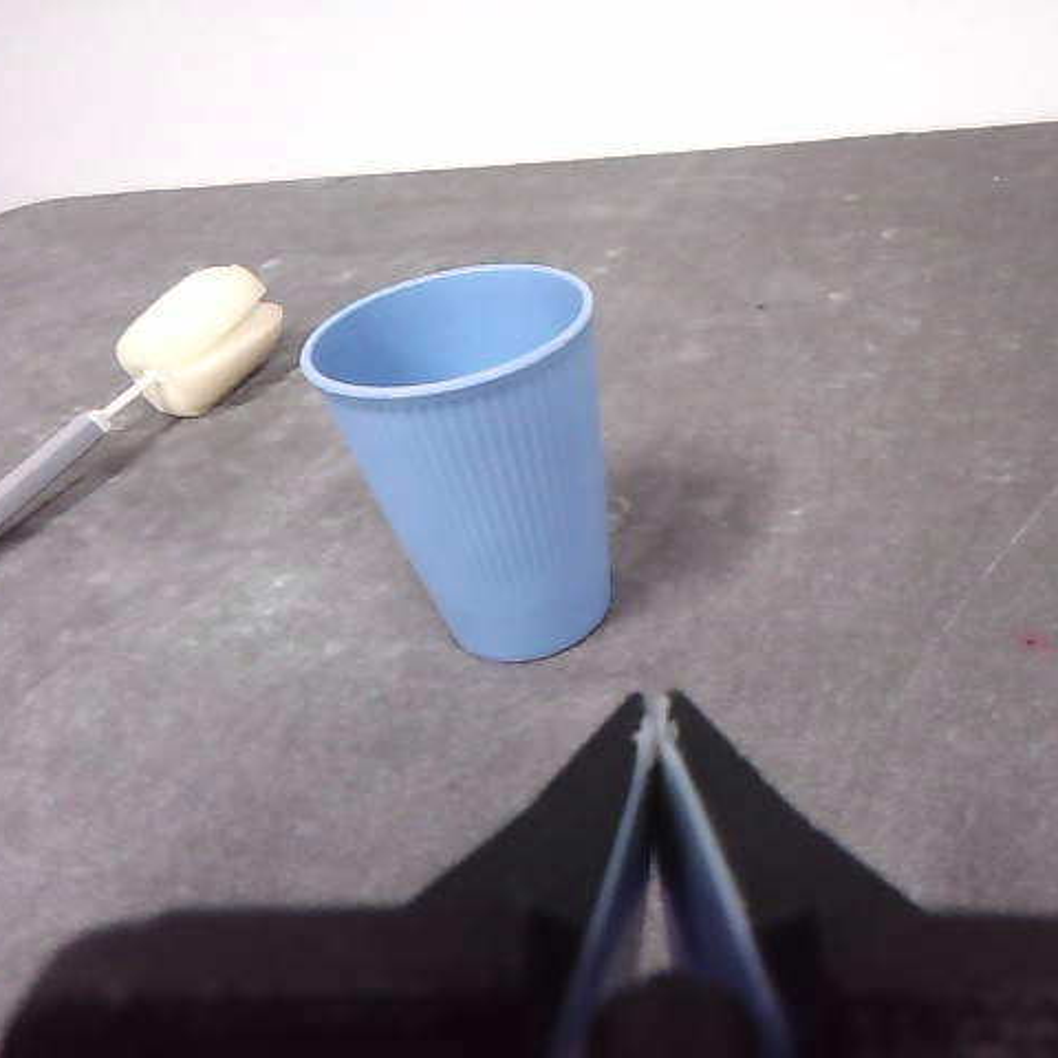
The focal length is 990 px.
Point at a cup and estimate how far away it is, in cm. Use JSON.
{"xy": [446, 430], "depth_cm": 24.8}
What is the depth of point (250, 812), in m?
0.286
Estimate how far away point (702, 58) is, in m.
0.701
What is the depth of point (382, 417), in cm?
24.6
